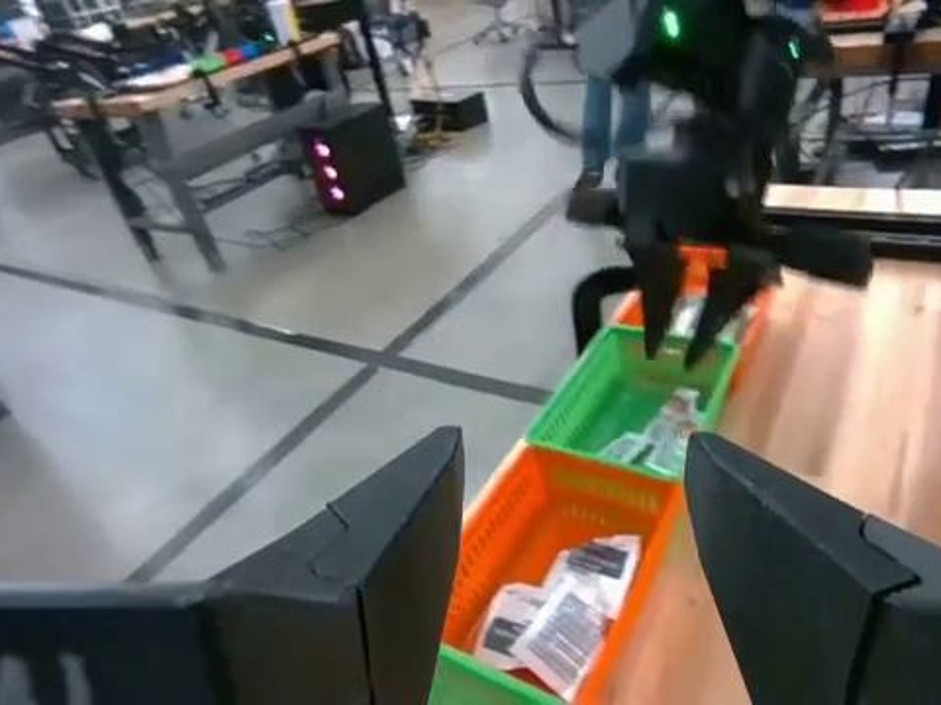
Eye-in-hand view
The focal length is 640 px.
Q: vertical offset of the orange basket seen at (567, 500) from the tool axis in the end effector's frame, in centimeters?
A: down: 18.8 cm
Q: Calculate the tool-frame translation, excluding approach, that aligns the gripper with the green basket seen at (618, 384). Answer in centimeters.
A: right: 6.5 cm / down: 15.2 cm
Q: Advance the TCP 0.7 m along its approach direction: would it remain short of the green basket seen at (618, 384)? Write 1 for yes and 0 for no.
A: 0
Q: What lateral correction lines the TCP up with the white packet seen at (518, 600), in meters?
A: left: 0.018 m
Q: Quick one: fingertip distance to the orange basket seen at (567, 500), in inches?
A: 13.4 in
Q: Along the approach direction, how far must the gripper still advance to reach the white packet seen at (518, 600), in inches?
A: 8.8 in
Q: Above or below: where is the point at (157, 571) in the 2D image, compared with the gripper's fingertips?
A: below
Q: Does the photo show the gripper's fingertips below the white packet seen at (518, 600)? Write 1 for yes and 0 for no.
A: 0
